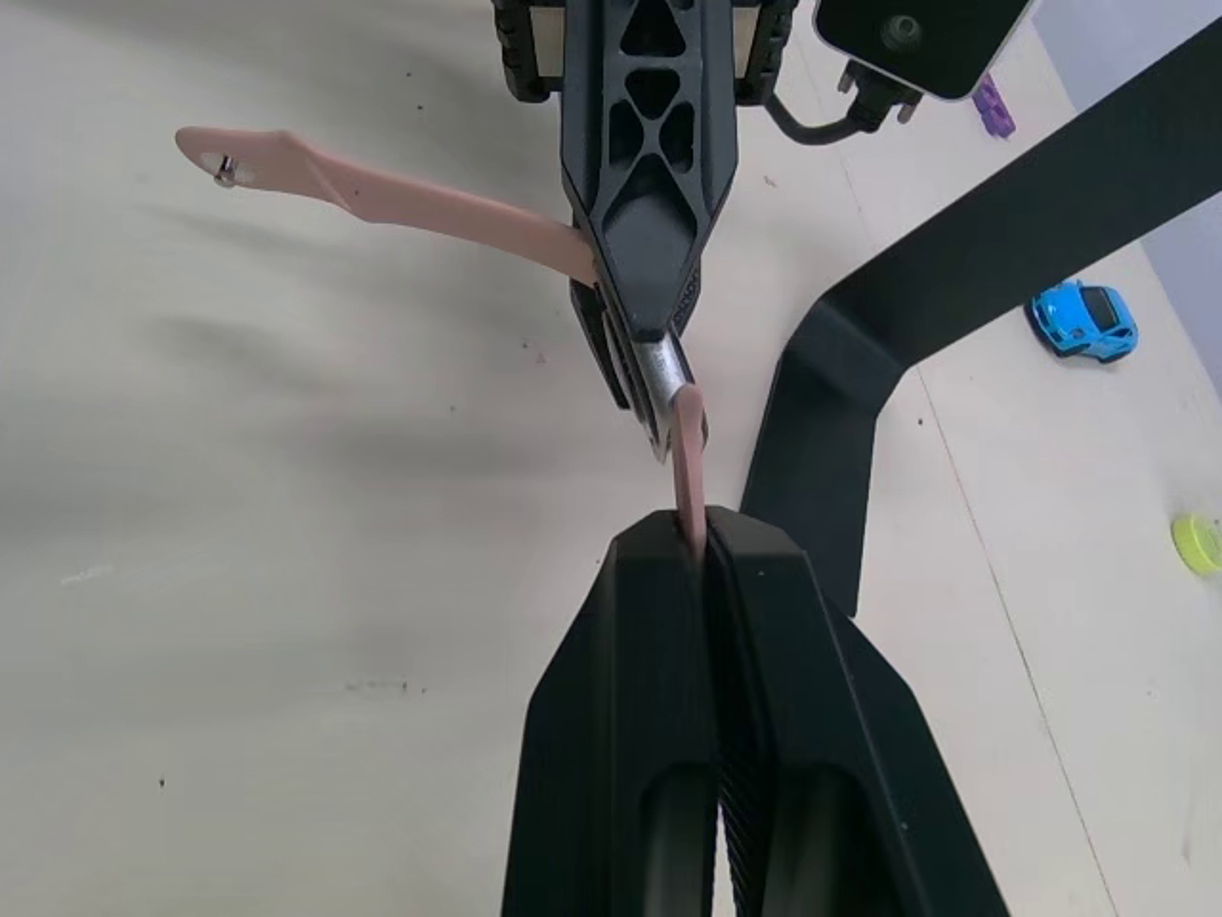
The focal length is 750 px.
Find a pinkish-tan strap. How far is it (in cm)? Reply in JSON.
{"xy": [273, 161], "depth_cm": 11.0}
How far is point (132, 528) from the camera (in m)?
0.14
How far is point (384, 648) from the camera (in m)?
0.15
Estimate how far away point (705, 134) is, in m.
0.11
